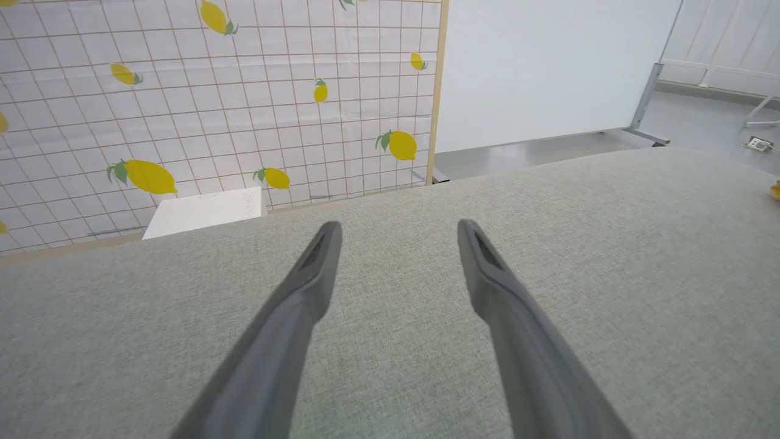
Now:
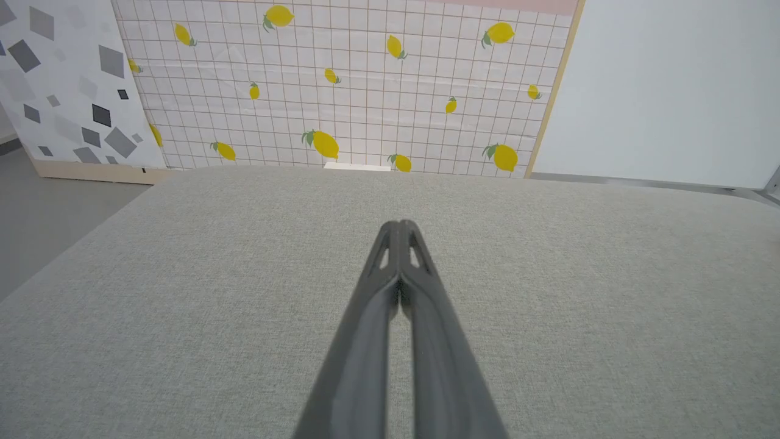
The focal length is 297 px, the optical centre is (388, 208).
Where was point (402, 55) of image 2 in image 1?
[230, 28]
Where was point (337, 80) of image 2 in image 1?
[137, 79]
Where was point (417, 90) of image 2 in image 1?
[267, 77]
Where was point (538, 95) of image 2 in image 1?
[424, 64]
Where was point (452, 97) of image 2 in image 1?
[319, 81]
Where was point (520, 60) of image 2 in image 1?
[393, 21]
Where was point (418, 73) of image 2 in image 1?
[263, 52]
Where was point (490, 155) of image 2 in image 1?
[384, 145]
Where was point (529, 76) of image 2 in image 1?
[409, 42]
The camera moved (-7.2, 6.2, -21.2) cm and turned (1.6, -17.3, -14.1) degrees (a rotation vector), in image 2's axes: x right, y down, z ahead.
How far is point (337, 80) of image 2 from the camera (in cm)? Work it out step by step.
In image 1: (137, 79)
Lens distortion: too large to triangulate
Estimated depth ~ 85.7 cm
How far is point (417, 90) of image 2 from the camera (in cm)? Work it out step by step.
In image 1: (267, 77)
Lens distortion: small
Corrected for the turn = (267, 77) rotated by (-1.6, 17.3, 14.1) degrees = (394, 81)
Disparity in x = 394 - 417 = -23 px
Pixels from centre = 394 - 388 = 6 px
Depth = (focal length * move right - pixels from centre * move ahead) / disparity = (297 * (-7.2) - 6 * (-21.2)) / (-23) = (-2138.4 - (-127.2)) / (-23) = -2011.2 / (-23) = 87.4 cm
